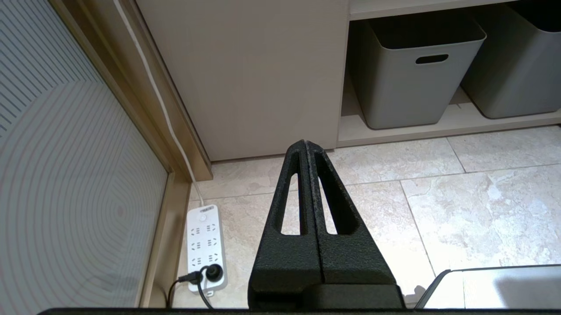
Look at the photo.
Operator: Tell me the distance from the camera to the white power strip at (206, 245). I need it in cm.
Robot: 75.1
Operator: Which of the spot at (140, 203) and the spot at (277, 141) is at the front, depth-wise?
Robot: spot at (140, 203)
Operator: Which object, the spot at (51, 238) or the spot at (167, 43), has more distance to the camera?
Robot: spot at (167, 43)
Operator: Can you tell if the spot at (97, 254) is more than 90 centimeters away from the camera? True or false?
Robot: false
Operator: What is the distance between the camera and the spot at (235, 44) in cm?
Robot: 61.5
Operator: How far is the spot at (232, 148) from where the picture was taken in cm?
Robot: 89.3
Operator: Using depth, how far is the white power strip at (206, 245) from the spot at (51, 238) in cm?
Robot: 39.1
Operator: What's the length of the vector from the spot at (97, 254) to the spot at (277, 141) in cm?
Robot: 54.6
